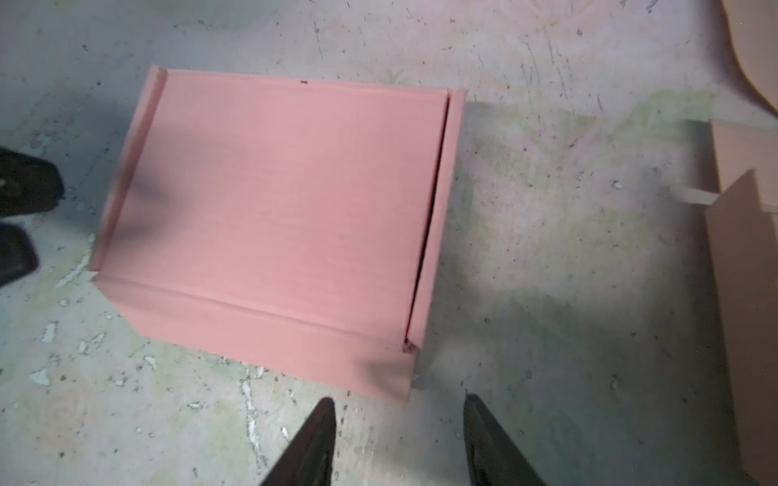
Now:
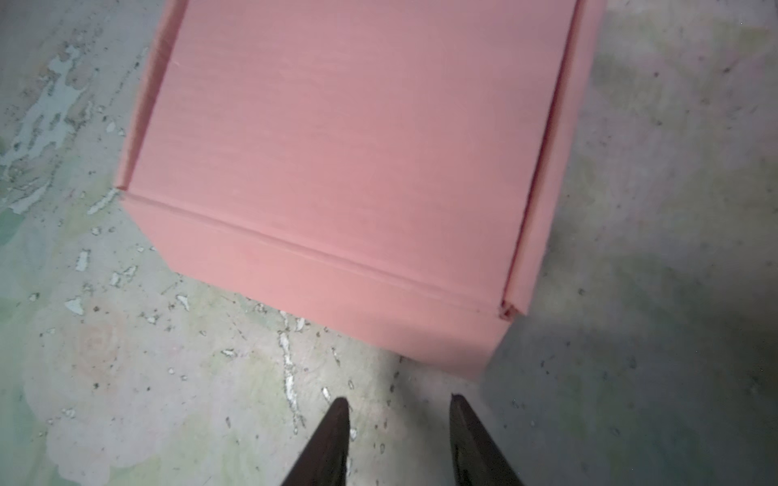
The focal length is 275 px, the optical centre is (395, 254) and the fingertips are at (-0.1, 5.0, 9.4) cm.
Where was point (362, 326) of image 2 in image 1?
[311, 368]
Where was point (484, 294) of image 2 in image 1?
[390, 335]
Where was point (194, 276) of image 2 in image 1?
[160, 338]
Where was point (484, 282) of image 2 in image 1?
[390, 325]
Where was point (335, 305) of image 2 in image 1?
[285, 353]
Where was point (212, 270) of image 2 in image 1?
[179, 332]
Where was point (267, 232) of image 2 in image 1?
[225, 298]
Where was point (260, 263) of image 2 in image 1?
[220, 323]
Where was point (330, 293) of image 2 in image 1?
[280, 342]
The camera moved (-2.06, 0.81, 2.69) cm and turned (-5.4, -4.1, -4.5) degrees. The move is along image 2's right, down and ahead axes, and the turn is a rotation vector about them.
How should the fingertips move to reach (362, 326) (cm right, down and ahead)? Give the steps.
In image 1: (311, 368)
Lens distortion: small
Without the rotation = (311, 368) rotated by (5.4, 4.1, 4.5) degrees = (327, 331)
Parallax in x = 327 - 362 = -35 px
Pixels from centre = 327 - 395 = -68 px
Depth = (focal length * move right - pixels from centre * move ahead) / parallax = (275 * (-2.06) - (-68) * 2.69) / (-35) = (-566.5 - (-182.92)) / (-35) = -383.58 / (-35) = 11.0 cm
Right of the camera: about -1.3 cm
Down from the camera: about 2.7 cm
Offset = (right, down, depth) - fingertips = (-1.3, 2.7, 11.0) - (-0.1, 5.0, 9.4) = (-1.2, -2.3, 1.6) cm
Between the fingers? no
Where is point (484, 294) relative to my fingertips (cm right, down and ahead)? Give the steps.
In image 1: (390, 335)
Lens distortion: small
Without the rotation = (390, 335) rotated by (5.4, 4.1, 4.5) degrees = (404, 308)
Parallax in x = 404 - 484 = -80 px
Pixels from centre = 404 - 395 = 9 px
Depth = (focal length * move right - pixels from centre * move ahead) / parallax = (275 * (-2.06) - 9 * 2.69) / (-80) = (-566.5 - 24.21) / (-80) = -590.71 / (-80) = 7.4 cm
Right of the camera = (x - centre x) * depth / focal length = (484 - 395) * 7.4 / 275 = 2.4 cm
Down from the camera = (y - centre y) * depth / focal length = (294 - 254) * 7.4 / 275 = 1.1 cm
Offset = (right, down, depth) - fingertips = (2.4, 1.1, 7.4) - (-0.1, 5.0, 9.4) = (2.5, -3.9, -2.0) cm
Between the fingers? no
